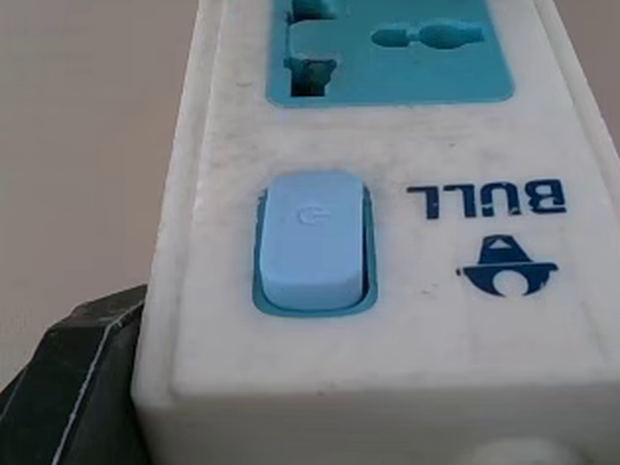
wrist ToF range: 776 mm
Give your best guess for how wide the switch near (311, 241) is. Use cm.
1.1 cm
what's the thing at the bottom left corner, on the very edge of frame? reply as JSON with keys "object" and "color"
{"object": "part of the gripper, likely a finger or jaw", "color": "black"}
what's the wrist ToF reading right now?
776 mm
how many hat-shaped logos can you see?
just one
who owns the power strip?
Can't tell who owns it from a photo.
